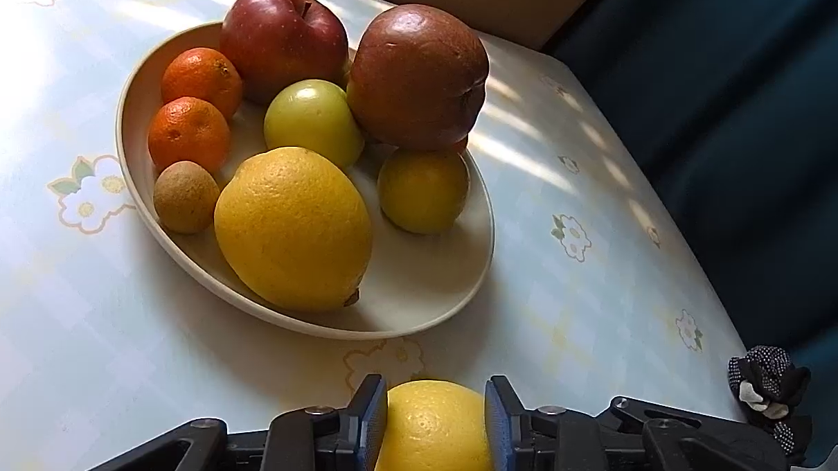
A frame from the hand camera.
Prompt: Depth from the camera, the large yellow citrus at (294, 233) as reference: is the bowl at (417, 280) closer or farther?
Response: Farther

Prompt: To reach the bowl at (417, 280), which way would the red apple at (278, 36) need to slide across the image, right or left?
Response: Right

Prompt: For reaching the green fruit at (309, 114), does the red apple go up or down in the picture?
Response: Down

